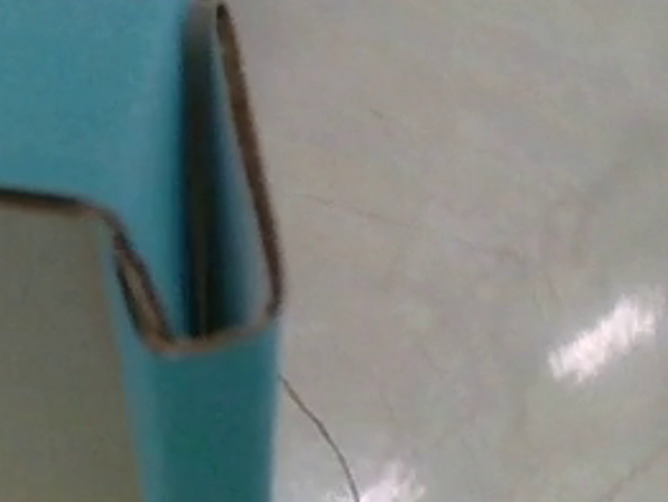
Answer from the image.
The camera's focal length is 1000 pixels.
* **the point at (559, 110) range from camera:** 0.143 meters
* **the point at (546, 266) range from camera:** 0.149 meters
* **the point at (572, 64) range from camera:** 0.142 meters
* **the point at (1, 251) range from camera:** 0.123 meters
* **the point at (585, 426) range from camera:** 0.158 meters
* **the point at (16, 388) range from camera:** 0.130 meters
